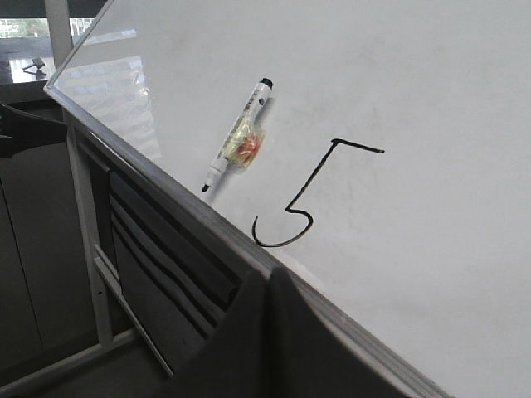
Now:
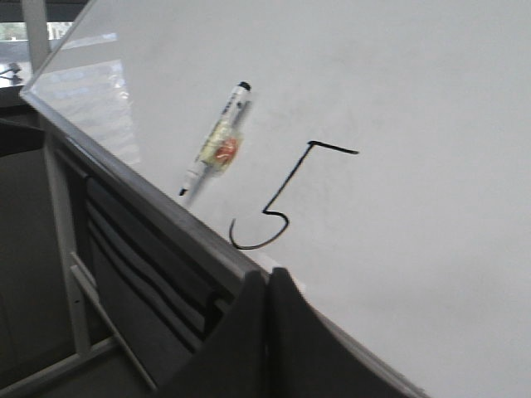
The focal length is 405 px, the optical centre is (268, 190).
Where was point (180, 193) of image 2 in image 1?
[202, 189]
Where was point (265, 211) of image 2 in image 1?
[288, 208]
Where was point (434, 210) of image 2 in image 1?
[464, 210]
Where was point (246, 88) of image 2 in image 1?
[268, 84]
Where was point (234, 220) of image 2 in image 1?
[257, 217]
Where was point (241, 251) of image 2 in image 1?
[264, 249]
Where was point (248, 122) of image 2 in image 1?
[270, 118]
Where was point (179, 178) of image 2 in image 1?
[201, 174]
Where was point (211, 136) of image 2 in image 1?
[234, 132]
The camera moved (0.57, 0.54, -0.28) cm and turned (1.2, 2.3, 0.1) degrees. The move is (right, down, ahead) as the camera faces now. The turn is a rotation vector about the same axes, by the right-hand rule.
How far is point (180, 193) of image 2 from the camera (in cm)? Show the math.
Match in image 1: (202, 189)
Lens distortion: small
With the camera's turn undone = (202, 189) rotated by (-1.2, -2.3, -0.1) degrees = (185, 198)
Disparity in x = 185 − 180 = 5 px, too small to triangulate
Depth by eye ≈ 42.5 cm
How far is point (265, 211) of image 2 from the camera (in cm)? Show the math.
Match in image 1: (288, 208)
Lens distortion: small
With the camera's turn undone = (288, 208) rotated by (-1.2, -2.3, -0.1) degrees = (272, 216)
Disparity in x = 272 − 265 = 7 px, too small to triangulate
Depth by eye ≈ 36.1 cm
